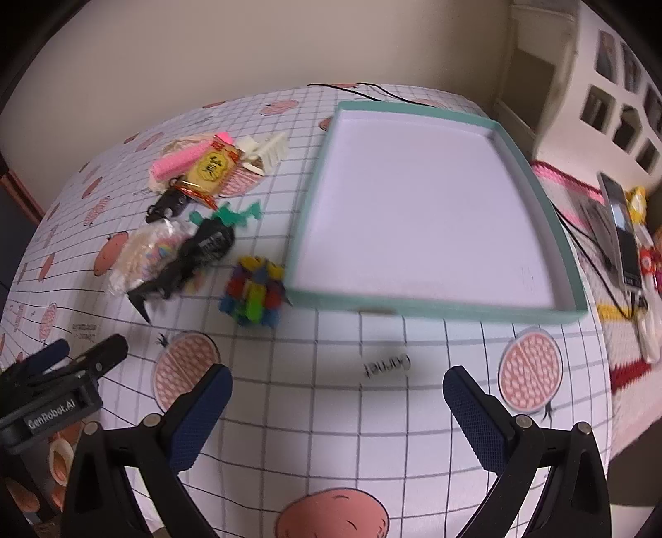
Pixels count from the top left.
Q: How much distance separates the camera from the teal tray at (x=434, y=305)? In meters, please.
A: 0.145
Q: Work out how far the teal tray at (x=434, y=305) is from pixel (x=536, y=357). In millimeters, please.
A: 102
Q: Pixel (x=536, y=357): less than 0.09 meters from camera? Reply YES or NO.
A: NO.
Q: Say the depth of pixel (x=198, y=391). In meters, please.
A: 0.080
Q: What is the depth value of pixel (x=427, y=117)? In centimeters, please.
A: 27.4
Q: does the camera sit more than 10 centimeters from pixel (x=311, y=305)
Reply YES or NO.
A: YES.
